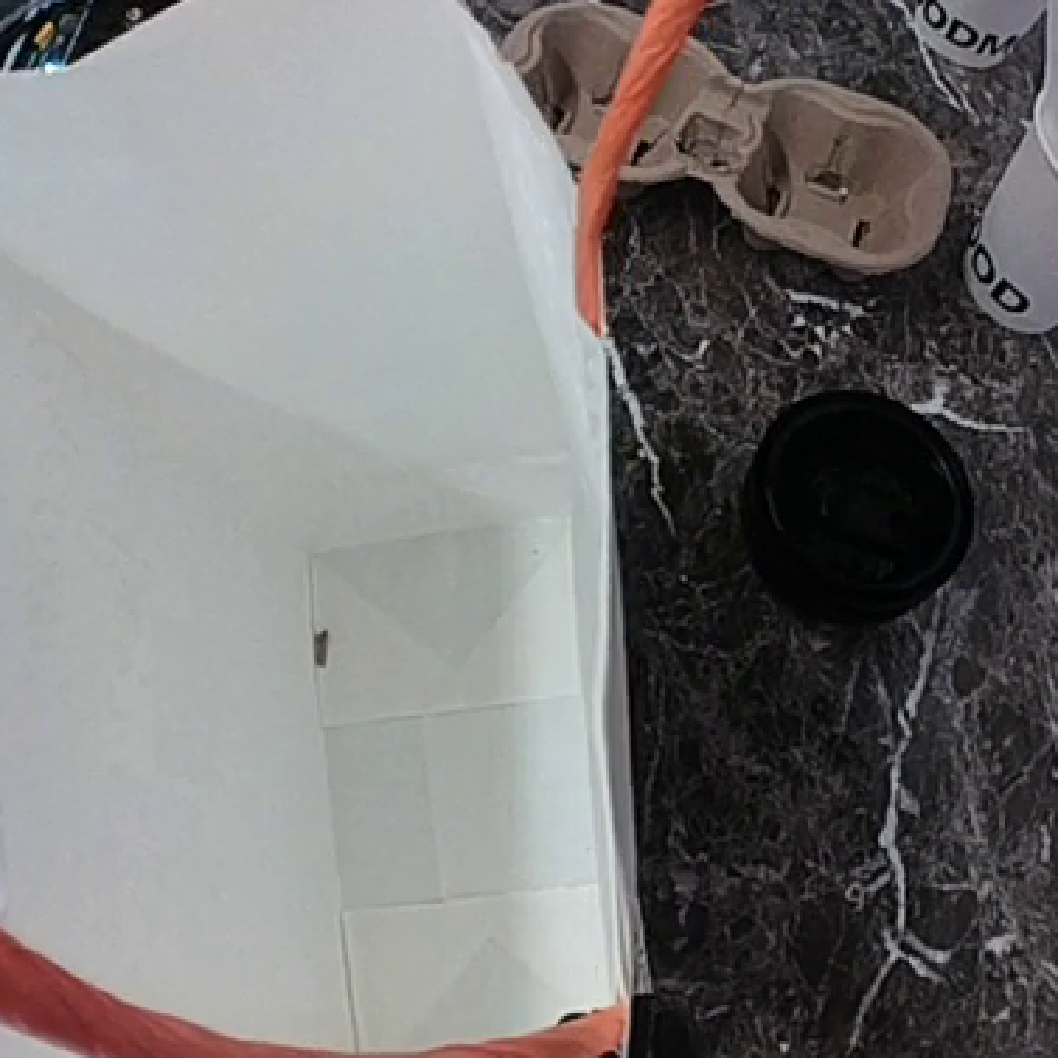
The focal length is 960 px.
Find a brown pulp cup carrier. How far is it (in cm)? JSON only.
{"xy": [826, 169], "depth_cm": 43.8}
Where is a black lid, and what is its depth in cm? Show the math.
Pixel: (857, 498)
Endpoints: (838, 394), (875, 621)
Apparent size = sqrt((875 - 838)**2 + (621 - 394)**2) = 230 px
True size ~ 8.9 cm
Depth = focal length * true size / apparent size = 960 * 8.9 / 230 = 37.1 cm
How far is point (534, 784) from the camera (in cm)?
30.5
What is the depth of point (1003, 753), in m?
0.378
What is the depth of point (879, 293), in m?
0.434
